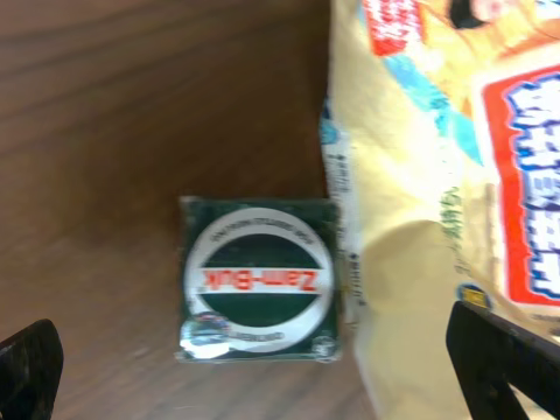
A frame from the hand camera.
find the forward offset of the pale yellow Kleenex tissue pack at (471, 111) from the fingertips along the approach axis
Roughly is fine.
0.07 m forward.
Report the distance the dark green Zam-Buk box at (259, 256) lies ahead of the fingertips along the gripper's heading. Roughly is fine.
I'd say 0.05 m.
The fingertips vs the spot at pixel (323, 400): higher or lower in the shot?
In the shot, the fingertips appear higher than the spot at pixel (323, 400).
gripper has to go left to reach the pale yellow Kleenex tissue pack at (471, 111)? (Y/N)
N
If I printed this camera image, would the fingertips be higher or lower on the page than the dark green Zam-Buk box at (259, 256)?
The fingertips are lower in the camera image.
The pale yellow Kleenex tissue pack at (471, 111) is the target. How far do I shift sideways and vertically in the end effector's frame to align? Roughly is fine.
Move the gripper 0.08 m right and 0.05 m up.
